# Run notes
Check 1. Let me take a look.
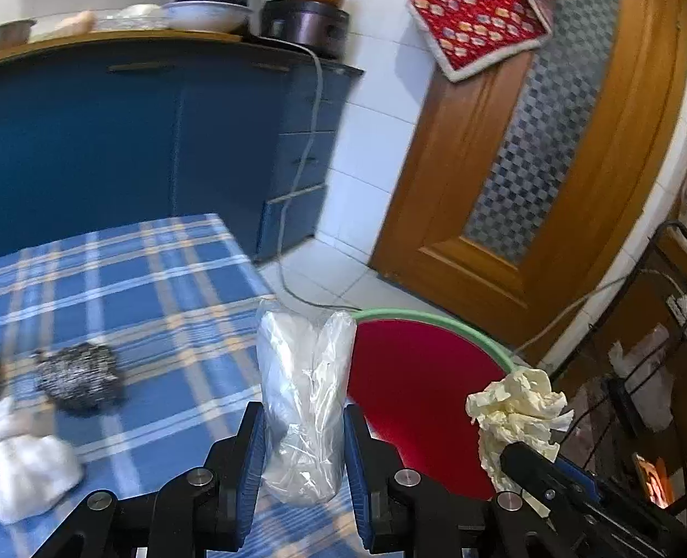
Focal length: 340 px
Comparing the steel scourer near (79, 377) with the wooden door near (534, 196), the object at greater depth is the wooden door.
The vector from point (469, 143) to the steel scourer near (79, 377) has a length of 119.0 centimetres.
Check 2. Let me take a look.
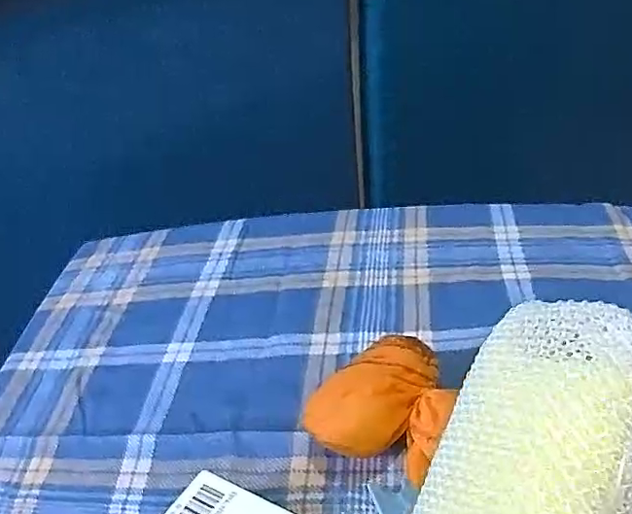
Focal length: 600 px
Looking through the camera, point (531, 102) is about 54.0 centimetres away.
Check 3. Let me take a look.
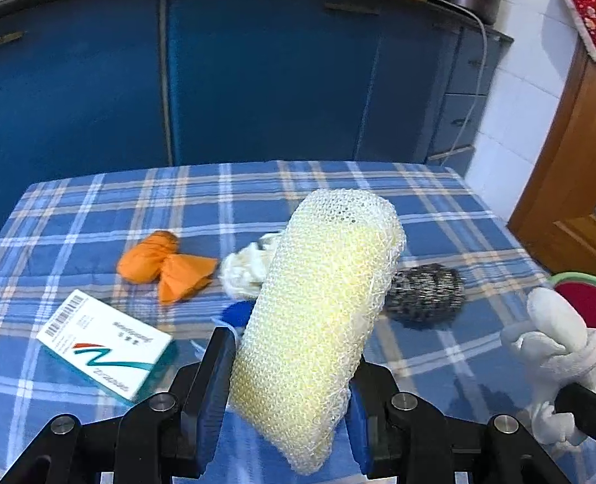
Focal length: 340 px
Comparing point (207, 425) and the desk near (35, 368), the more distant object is the desk near (35, 368).
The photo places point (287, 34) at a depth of 52.8 centimetres.
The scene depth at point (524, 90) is 102.4 centimetres.
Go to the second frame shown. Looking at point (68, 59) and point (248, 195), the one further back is point (248, 195).
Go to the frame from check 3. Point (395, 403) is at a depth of 7.6 centimetres.
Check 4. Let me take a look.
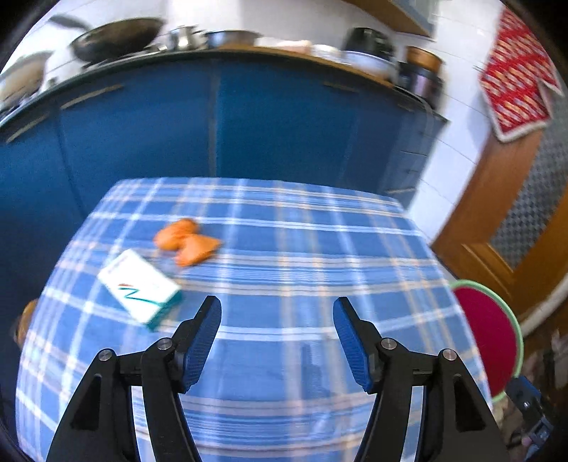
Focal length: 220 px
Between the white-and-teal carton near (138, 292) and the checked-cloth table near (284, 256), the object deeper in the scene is the checked-cloth table.
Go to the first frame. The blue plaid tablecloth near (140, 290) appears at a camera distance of 26.5 centimetres.
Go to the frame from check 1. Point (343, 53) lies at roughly 104.8 centimetres from the camera.
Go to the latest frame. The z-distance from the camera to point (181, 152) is 46.2 centimetres.
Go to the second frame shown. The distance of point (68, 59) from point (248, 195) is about 19.0 centimetres.
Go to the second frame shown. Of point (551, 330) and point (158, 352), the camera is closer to point (551, 330).
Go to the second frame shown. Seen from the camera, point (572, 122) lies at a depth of 56.6 centimetres.
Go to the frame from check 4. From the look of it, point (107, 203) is 29.1 centimetres from the camera.
